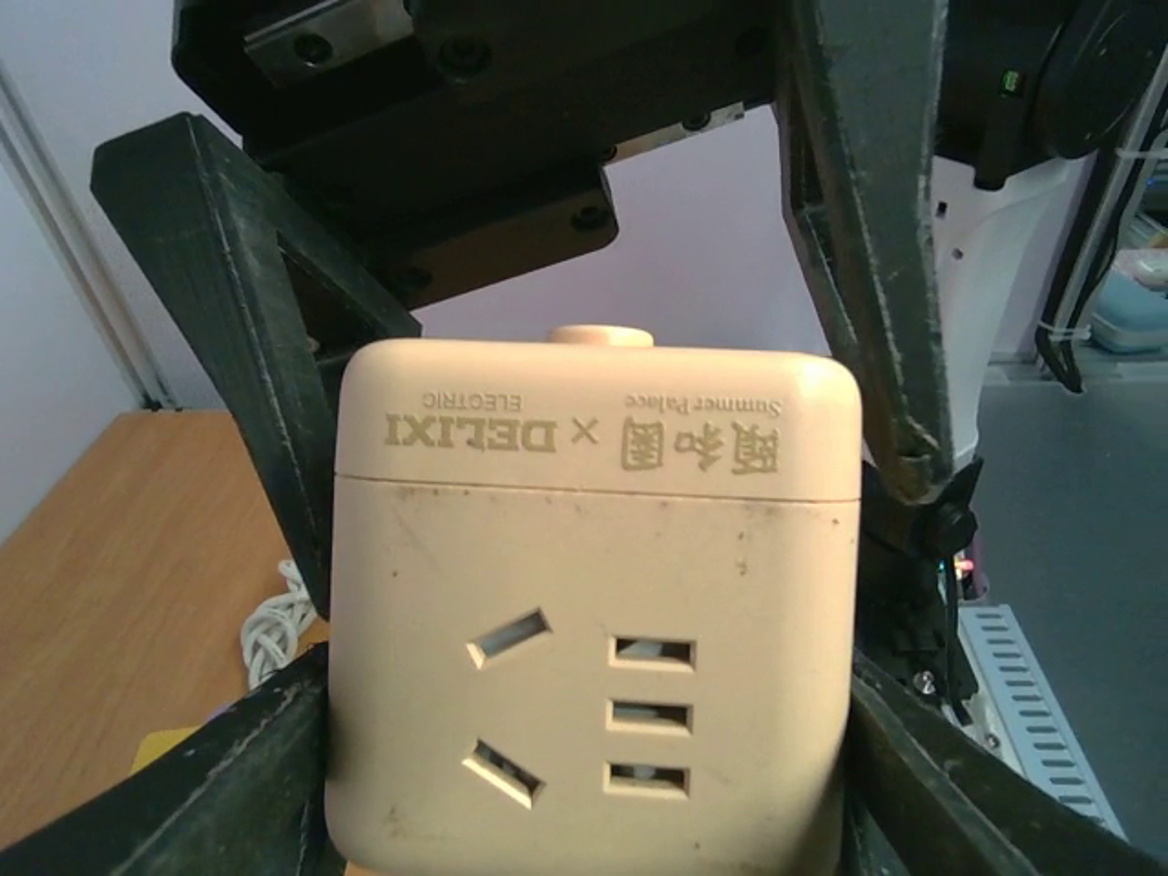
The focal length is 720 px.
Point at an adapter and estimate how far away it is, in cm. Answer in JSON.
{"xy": [590, 665], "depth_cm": 7.2}
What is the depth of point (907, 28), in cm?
8.3
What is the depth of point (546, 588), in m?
0.072
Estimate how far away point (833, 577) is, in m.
0.072
